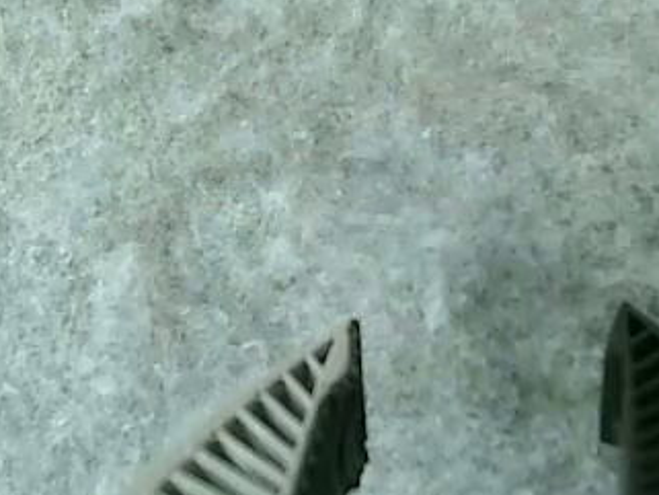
What distance is the point at (x=528, y=362) from the camera at? In cm, please.
13.8
does the point at (x=48, y=29) sit further than 40 centimetres away from the lens
No.
I'd like the distance from the camera to the point at (x=154, y=239). In cm, please.
17.1
Is the point at (x=559, y=113) at less than 7.4 centimetres from the camera?
No.
Range to the point at (x=573, y=194)? In cm, please.
13.8
What depth does the camera see the point at (x=413, y=87) at? In cm, please.
15.2
